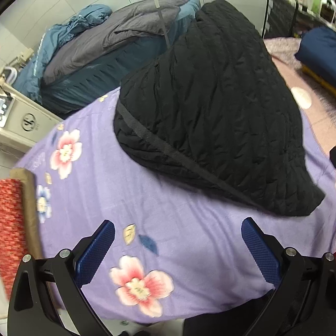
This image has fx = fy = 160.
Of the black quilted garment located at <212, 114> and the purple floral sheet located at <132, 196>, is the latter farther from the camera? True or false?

true

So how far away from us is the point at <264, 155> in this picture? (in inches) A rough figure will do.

7

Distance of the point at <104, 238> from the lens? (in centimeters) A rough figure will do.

9

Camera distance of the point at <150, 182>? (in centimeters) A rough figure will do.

35

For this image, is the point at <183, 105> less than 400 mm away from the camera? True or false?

true

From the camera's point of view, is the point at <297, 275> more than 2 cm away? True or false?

true

